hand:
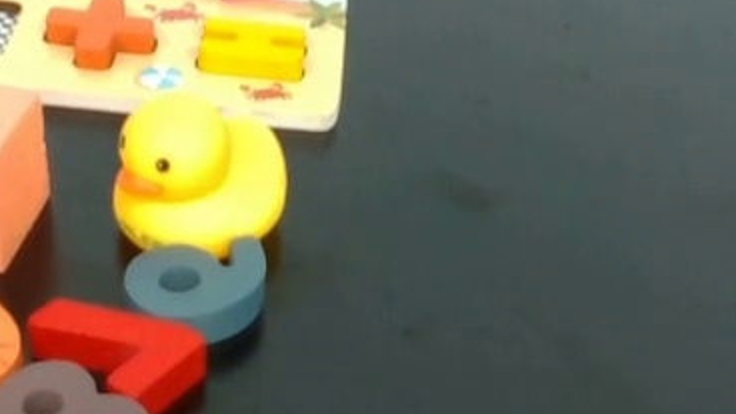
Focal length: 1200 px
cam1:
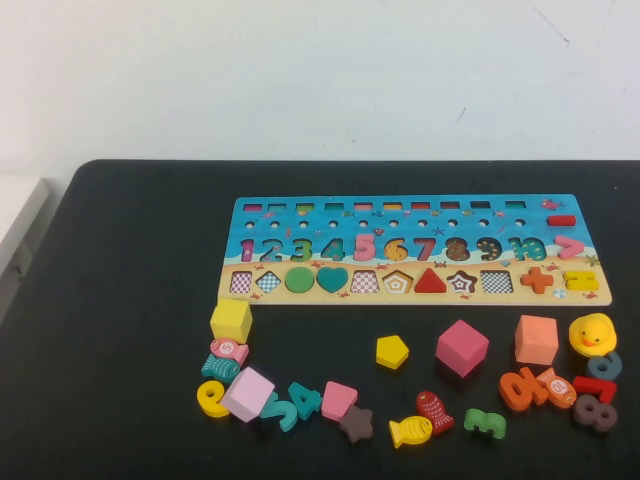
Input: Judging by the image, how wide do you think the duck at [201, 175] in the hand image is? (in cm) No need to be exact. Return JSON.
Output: {"answer_cm": 4}
